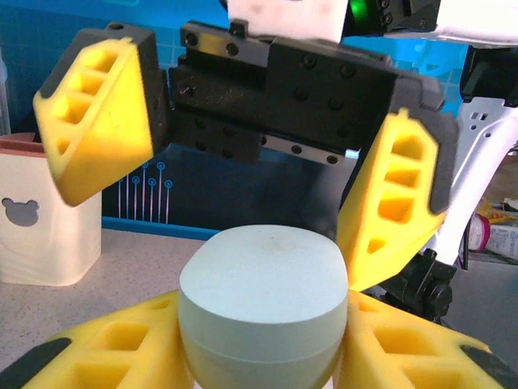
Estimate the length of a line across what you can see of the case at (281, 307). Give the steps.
Actual size ≈ 3.5 cm
Endpoints: (178, 307), (347, 307)
Size in pixels = 347 - 178 = 169 px
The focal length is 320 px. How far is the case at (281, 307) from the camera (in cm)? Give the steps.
Distance from the camera = focal length × actual size / size in pixels = 320 × 3.5 / 169 = 6.6 cm
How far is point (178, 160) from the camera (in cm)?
68.6
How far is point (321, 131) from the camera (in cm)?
15.2
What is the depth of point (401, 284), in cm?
37.8
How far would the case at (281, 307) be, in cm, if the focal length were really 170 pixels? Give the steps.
Distance from the camera = focal length × actual size / size in pixels = 170 × 3.5 / 169 = 3.5 cm
